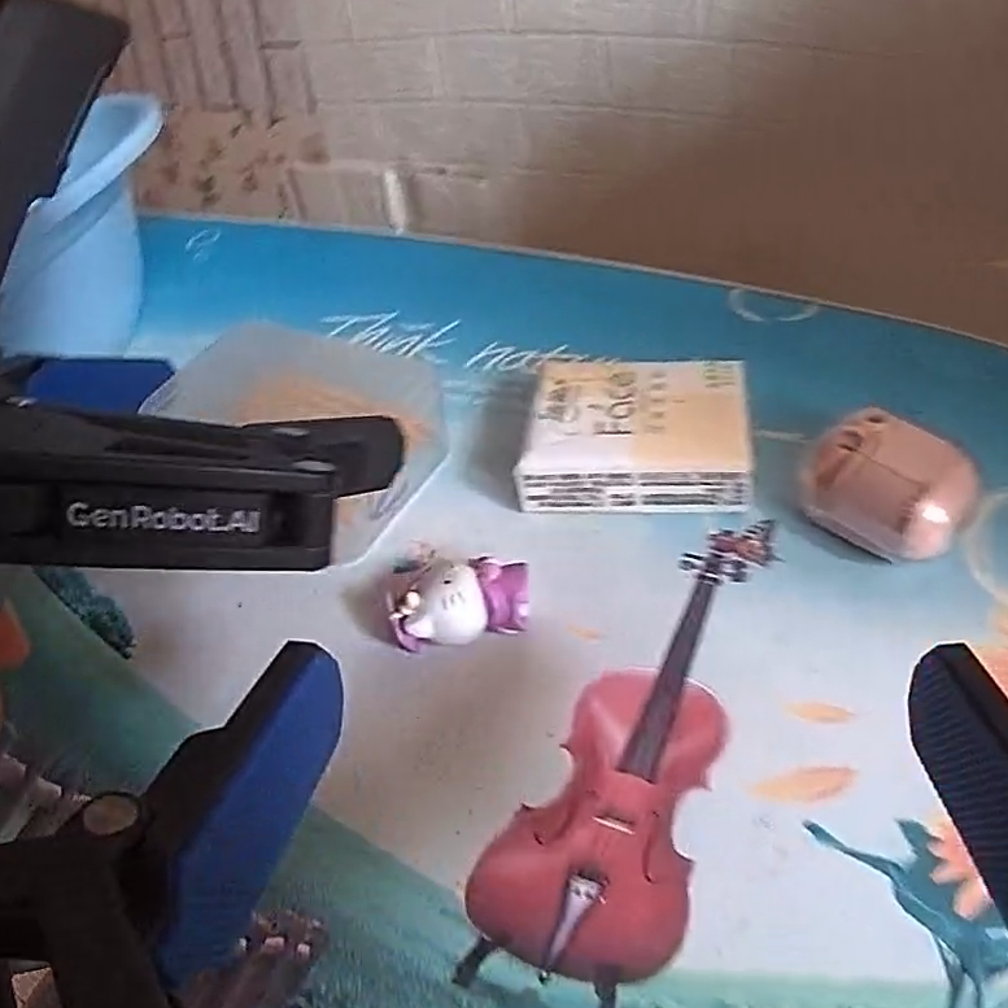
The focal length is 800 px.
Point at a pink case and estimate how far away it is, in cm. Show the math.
Pixel: (889, 500)
Edge pixels: (858, 548), (915, 425)
Size in pixels = sqrt((915 - 858)^2 + (548 - 425)^2) = 136 px
Physical size: about 3.6 cm
Distance from the camera = focal length * physical size / size in pixels = 800 * 3.6 / 136 = 21.2 cm
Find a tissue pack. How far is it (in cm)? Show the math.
Pixel: (636, 435)
Edge pixels: (523, 435), (751, 435)
Size in pixels = 751 - 523 = 228 px
Physical size: about 6.3 cm
Distance from the camera = focal length * physical size / size in pixels = 800 * 6.3 / 228 = 22.1 cm
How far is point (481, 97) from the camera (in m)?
0.773
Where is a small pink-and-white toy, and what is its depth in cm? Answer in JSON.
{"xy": [454, 603], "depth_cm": 18.0}
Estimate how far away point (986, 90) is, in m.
0.567
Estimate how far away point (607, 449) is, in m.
0.214
